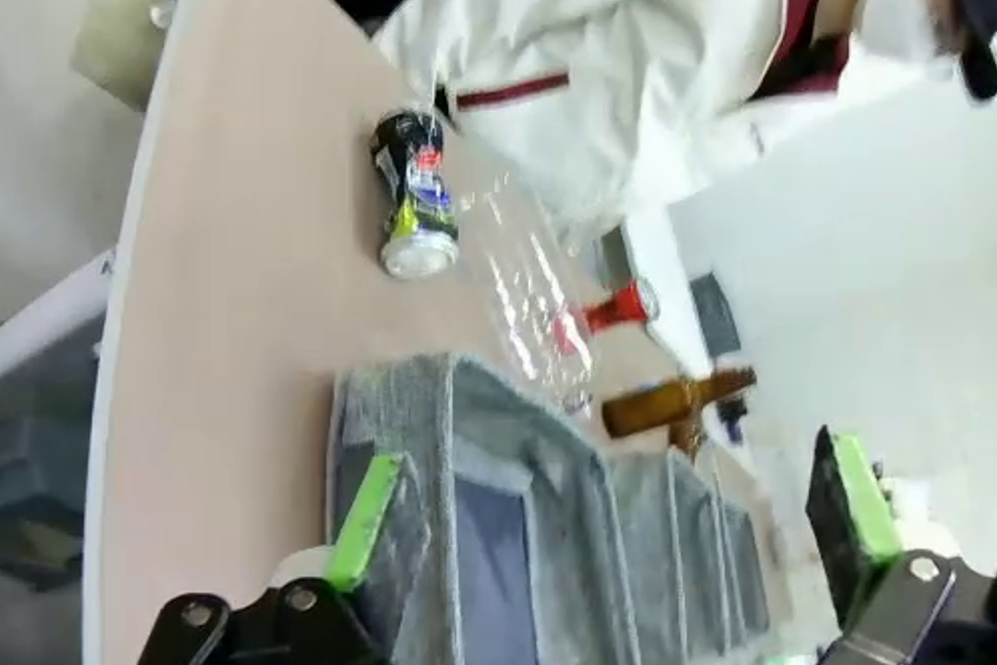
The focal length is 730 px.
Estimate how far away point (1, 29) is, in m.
1.067
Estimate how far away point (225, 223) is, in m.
0.387
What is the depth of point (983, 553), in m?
2.693
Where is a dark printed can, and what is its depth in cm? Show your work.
Pixel: (407, 145)
Opposite edges: (406, 112), (422, 277)
Apparent span = sqrt((422 - 406)^2 + (277 - 112)^2) = 166 px
Physical span: about 12.9 cm
Distance = focal length * physical span / apparent span = 730 * 12.9 / 166 = 56.7 cm
